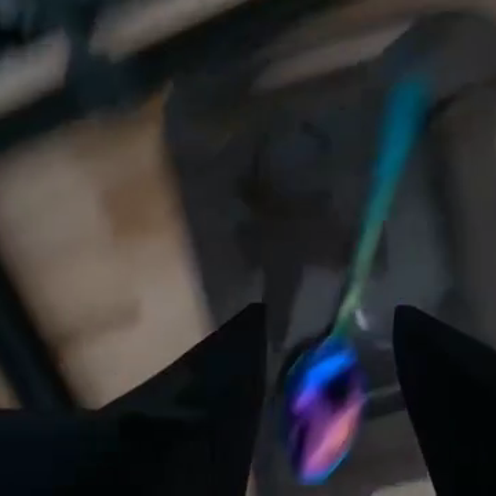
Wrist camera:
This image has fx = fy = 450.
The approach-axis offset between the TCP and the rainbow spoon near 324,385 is 4.1in.
